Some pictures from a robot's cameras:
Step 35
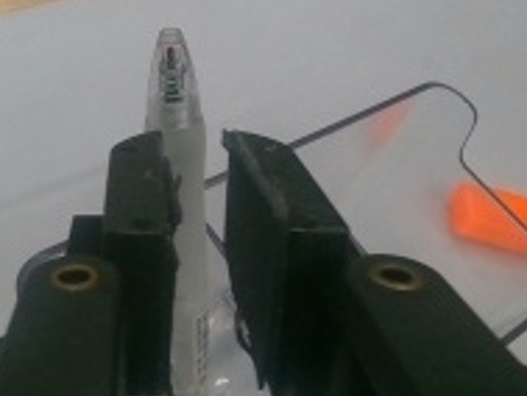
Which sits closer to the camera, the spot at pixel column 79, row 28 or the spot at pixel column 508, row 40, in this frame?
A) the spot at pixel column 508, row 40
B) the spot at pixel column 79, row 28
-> B
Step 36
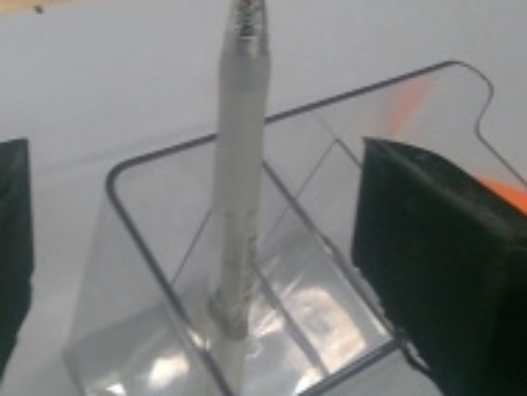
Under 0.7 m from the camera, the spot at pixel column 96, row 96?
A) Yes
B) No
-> A
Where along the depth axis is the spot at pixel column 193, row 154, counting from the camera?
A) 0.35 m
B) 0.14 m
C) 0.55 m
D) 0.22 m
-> B
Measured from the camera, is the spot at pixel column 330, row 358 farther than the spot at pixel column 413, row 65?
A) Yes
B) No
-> B
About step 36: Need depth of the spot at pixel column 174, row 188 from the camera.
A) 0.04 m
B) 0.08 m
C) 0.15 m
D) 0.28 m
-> C
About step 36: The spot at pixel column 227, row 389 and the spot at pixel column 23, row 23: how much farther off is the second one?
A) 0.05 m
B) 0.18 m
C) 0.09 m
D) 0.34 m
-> B
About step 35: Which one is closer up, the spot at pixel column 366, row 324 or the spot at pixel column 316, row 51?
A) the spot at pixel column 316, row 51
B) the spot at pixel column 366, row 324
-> B
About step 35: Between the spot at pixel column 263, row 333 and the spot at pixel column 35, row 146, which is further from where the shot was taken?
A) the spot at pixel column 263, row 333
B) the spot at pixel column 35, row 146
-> B
